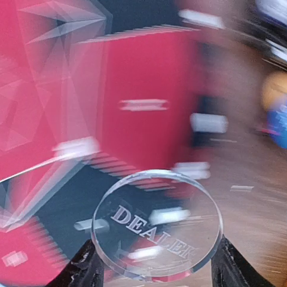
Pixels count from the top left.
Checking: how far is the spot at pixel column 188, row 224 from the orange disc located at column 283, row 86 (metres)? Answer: 0.147 m
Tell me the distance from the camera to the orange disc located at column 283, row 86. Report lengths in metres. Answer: 0.145 m
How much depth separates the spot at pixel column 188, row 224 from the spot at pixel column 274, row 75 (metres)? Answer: 0.069 m
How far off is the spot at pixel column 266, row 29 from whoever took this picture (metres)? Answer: 0.129 m
